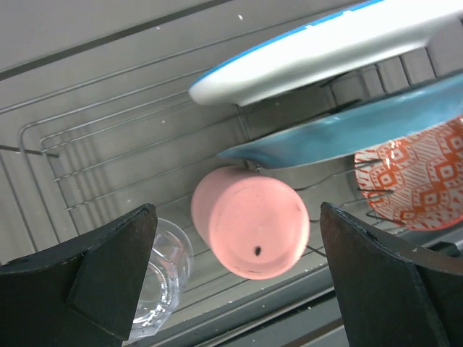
fingers closest to the white plate at (375, 30) or the salmon-pink cup - the salmon-pink cup
